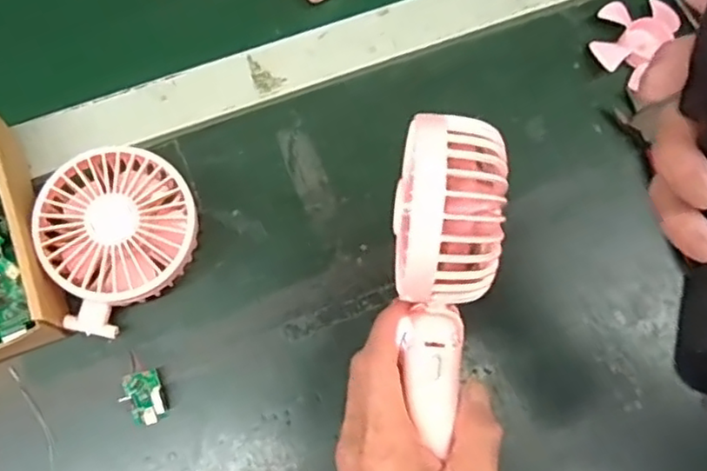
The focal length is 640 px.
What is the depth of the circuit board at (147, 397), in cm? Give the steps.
Opposite edges: (144, 369), (145, 426)
Physical size ≈ 3.2 cm
Size in the image = √((145 - 144)² + (426 - 369)²) = 57 px
Distance from the camera = focal length × physical size / size in the image = 640 × 3.2 / 57 = 35.9 cm
